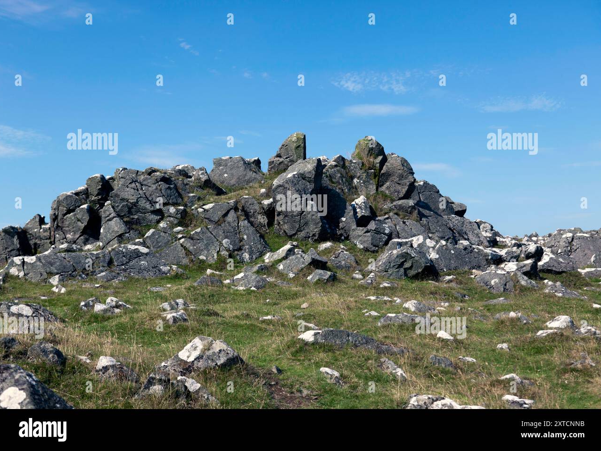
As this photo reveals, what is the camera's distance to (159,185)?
124ft

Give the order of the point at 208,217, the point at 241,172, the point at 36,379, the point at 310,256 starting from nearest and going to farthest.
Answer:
the point at 36,379 < the point at 310,256 < the point at 208,217 < the point at 241,172

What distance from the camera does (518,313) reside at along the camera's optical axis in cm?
1810

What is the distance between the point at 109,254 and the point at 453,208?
3208cm

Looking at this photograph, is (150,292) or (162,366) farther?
(150,292)

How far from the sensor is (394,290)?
2419 centimetres

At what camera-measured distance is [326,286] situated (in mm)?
24700

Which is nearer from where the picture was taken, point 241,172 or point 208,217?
point 208,217

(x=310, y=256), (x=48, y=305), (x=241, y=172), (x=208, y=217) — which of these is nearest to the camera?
(x=48, y=305)

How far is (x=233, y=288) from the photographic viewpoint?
24.4 meters

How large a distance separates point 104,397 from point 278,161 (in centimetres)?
3676

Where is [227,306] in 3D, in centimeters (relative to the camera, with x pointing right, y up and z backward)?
(-321, -357, -2027)

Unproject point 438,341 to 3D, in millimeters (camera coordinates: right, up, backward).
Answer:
(4473, -3760, -15005)

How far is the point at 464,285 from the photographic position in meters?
26.2

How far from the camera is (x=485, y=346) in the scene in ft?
48.2

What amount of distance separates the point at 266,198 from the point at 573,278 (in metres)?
22.4

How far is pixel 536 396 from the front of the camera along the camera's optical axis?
10245mm

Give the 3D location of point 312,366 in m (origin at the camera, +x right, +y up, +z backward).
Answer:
(0.31, -3.57, -11.72)

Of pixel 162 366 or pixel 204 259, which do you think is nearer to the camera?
pixel 162 366

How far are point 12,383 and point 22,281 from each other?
2415 cm

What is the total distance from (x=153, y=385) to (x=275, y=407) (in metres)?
2.39

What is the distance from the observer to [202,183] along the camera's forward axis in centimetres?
4087

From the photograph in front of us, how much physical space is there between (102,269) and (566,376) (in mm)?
25791
